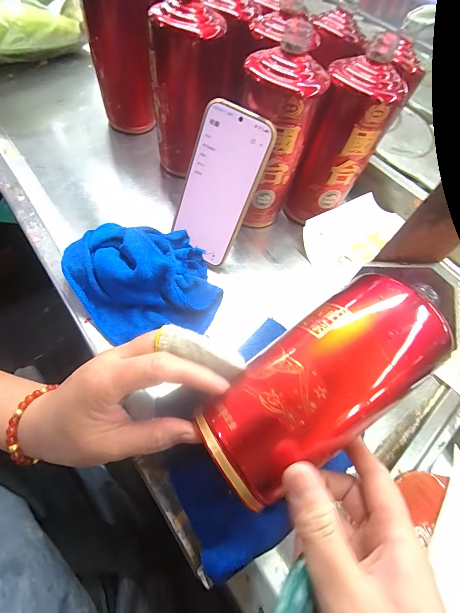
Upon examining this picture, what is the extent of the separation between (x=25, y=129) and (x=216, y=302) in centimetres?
47.4

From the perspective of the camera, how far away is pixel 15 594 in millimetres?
160

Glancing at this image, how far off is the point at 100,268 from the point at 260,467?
0.225m

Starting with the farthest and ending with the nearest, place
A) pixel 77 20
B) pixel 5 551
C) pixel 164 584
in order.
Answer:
pixel 77 20 → pixel 164 584 → pixel 5 551

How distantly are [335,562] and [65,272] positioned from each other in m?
0.302

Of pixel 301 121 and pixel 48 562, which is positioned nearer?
pixel 48 562

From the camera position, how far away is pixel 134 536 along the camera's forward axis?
24.7 cm

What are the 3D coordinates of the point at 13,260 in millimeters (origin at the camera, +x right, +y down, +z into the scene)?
(-748, -158, 998)

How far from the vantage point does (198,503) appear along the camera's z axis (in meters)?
0.202

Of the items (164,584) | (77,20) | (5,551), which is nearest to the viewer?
(5,551)

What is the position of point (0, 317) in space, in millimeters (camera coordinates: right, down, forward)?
(-800, 37, 1005)

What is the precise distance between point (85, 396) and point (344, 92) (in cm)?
34.6

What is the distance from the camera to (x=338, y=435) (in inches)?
7.26

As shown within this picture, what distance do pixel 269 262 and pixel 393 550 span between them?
28.8 centimetres

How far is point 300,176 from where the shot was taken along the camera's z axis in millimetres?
357

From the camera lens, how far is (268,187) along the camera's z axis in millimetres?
332

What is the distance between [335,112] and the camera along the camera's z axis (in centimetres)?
29.9

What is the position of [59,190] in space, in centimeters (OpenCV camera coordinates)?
(-22.7, -15.5, 38.5)

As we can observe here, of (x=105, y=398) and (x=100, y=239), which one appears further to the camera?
(x=100, y=239)

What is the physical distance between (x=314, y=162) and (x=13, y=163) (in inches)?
15.93

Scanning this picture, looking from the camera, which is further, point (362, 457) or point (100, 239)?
point (100, 239)

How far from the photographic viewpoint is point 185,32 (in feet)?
0.942

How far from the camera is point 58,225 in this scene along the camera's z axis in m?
0.360
